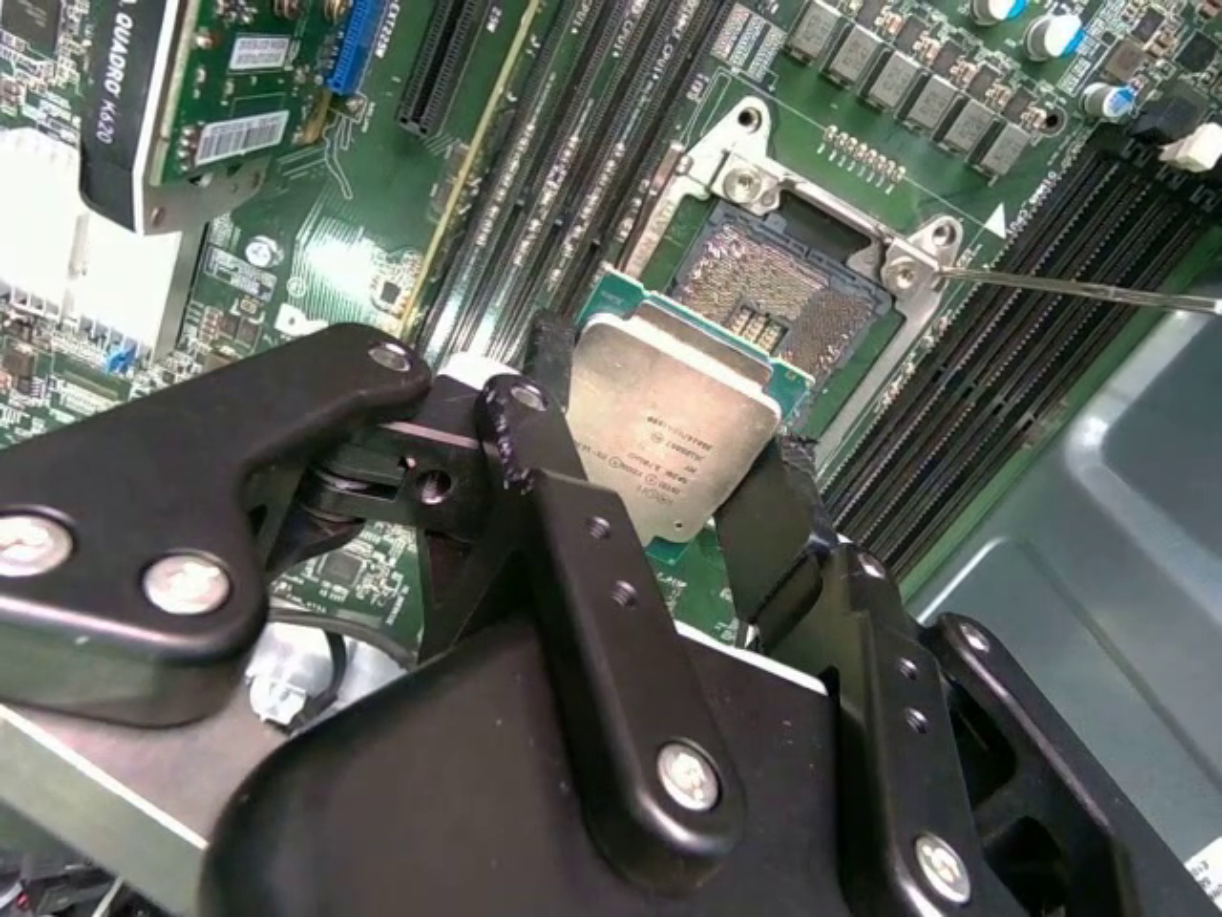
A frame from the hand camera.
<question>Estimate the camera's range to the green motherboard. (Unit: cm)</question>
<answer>Around 18.2 cm.</answer>
